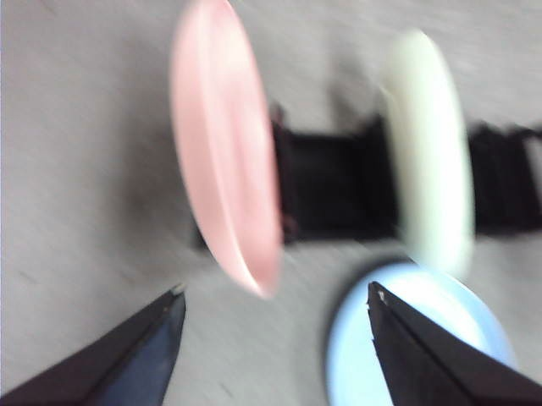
(1) need distance the blue plate at pixel (360, 355) to the point at (426, 212)
[A] 4.1 cm
[B] 8.4 cm
[C] 35.9 cm
[D] 17.4 cm
Solution: D
(2) Is the blue plate at pixel (360, 355) or is the point at (207, 178) the farther one from the camera?
[A] the point at (207, 178)
[B] the blue plate at pixel (360, 355)
Solution: B
(3) Please estimate how far the point at (207, 178) lies from the point at (268, 222).
[A] 25.8 cm
[B] 11.9 cm
[C] 56.0 cm
Solution: B
